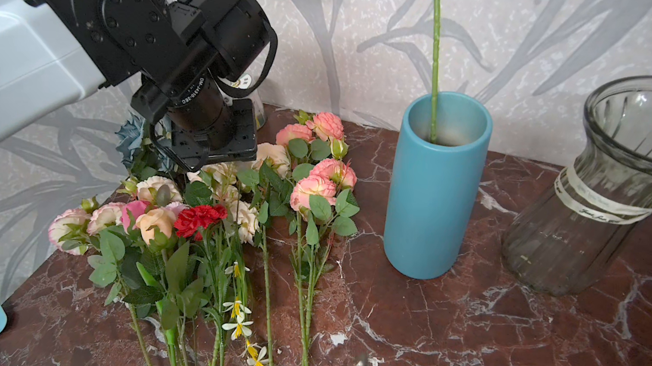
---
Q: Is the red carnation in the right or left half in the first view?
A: left
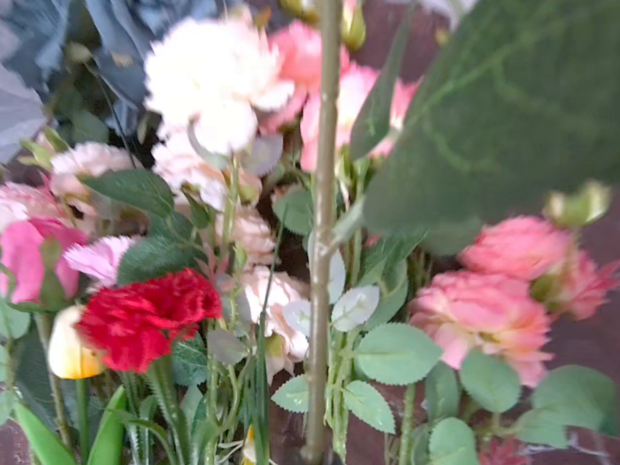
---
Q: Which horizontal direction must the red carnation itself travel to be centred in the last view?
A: right
